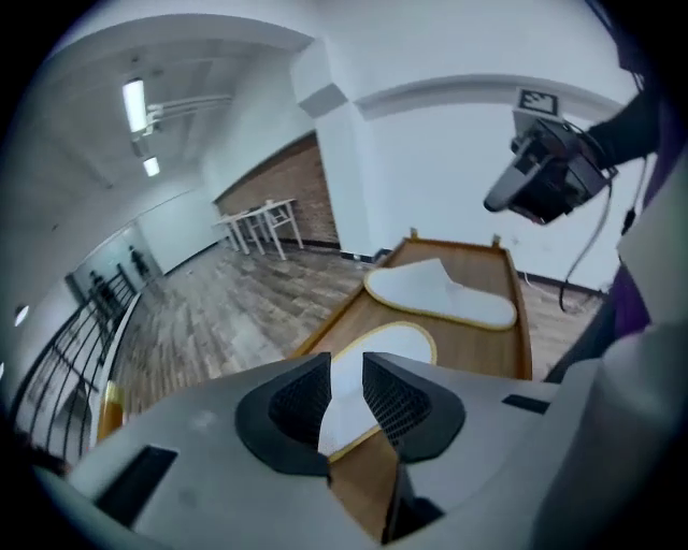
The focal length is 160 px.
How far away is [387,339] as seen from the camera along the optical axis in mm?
207

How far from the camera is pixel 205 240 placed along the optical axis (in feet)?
12.964

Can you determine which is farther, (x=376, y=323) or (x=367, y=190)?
(x=367, y=190)

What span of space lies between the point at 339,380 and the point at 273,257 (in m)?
2.566

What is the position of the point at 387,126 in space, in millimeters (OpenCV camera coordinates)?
(319, -1215, 1033)

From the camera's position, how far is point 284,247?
8.806ft

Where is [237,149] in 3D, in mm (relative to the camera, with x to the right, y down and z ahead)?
(-1915, -2164, 2067)

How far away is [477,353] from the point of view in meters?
0.165

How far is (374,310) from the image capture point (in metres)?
0.275

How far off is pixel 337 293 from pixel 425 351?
122.9 centimetres

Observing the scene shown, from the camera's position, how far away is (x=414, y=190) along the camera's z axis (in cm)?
123.4

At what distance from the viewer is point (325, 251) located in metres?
2.164

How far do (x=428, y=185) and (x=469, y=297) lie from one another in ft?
4.163

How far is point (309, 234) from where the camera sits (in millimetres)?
2375

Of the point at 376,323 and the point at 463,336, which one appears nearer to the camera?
the point at 463,336

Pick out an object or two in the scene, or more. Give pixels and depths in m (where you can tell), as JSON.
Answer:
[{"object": "crosswise slipper", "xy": [389, 349]}, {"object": "lengthwise slipper", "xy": [441, 293], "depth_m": 0.264}]

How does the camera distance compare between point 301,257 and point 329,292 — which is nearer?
point 329,292

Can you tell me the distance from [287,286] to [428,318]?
1.609 metres
